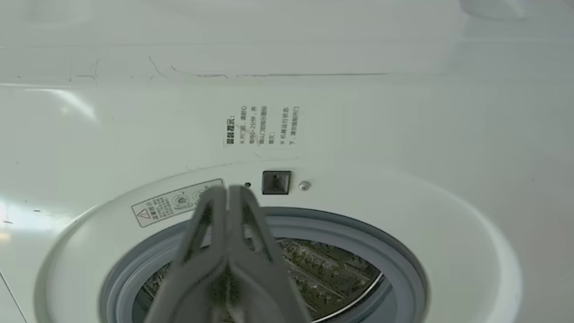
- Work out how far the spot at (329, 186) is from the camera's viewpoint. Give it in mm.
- 353 millimetres
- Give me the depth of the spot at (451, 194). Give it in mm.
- 347 millimetres
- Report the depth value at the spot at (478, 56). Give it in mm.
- 307 millimetres
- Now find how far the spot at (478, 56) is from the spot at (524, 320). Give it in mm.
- 307 millimetres
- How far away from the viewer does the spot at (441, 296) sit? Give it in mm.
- 467 millimetres
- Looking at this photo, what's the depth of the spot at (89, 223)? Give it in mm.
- 343 millimetres
